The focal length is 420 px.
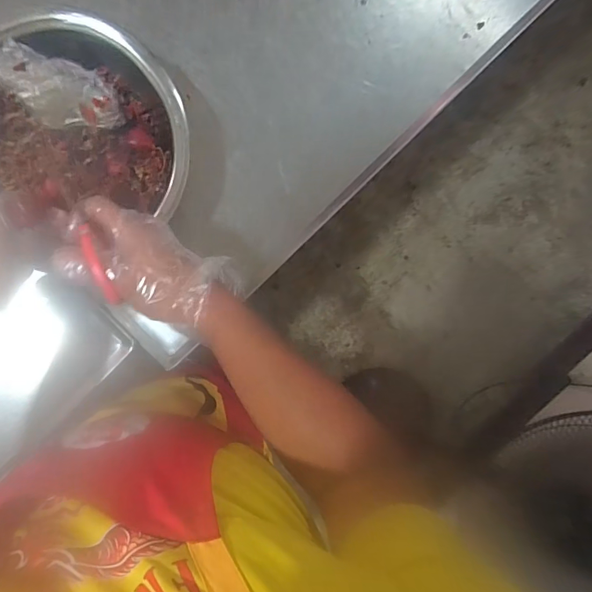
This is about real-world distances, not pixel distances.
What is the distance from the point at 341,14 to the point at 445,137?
0.971 meters

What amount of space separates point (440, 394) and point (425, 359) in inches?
5.99

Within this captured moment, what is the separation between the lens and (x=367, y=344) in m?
1.557

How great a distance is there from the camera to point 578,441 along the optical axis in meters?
0.898

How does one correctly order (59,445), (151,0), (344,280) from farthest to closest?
(344,280)
(151,0)
(59,445)

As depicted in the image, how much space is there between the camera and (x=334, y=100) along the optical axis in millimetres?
690

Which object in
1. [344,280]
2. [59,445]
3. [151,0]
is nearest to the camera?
[59,445]

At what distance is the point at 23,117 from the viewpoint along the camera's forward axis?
514mm

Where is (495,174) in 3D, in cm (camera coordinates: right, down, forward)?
(65.1, -39.3, 164.3)

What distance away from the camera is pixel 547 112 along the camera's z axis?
5.474 feet

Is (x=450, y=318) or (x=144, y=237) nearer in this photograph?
(x=144, y=237)

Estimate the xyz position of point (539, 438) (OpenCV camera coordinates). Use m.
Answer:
(0.508, 0.311, 0.976)

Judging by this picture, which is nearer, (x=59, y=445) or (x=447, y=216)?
(x=59, y=445)

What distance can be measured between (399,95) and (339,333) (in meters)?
0.897

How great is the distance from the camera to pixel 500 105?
5.282 feet

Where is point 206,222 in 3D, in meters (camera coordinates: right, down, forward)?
(-0.136, -0.107, 0.638)

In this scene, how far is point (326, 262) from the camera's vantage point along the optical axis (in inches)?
59.79

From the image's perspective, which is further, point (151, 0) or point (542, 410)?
point (542, 410)

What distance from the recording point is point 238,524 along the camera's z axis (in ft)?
0.926

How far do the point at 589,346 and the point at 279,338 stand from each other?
1013mm

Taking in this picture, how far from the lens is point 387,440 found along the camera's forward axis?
5.974 ft

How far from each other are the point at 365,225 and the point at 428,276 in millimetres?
297

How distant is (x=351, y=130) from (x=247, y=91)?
16.4 cm
